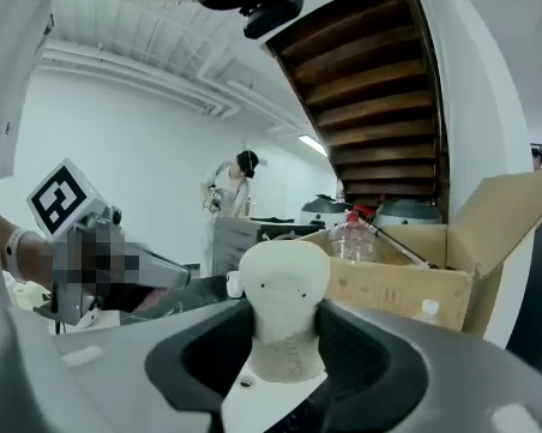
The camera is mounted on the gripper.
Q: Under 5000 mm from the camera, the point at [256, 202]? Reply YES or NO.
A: YES.
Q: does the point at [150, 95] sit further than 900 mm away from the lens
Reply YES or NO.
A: YES.
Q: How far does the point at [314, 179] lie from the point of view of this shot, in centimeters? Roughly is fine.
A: It's roughly 411 cm from the lens.
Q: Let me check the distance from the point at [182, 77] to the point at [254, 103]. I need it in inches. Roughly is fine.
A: Roughly 39 in.
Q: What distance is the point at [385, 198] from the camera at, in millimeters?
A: The point at [385, 198] sits about 2120 mm away.
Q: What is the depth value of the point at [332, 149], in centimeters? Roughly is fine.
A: Maybe 216 cm.
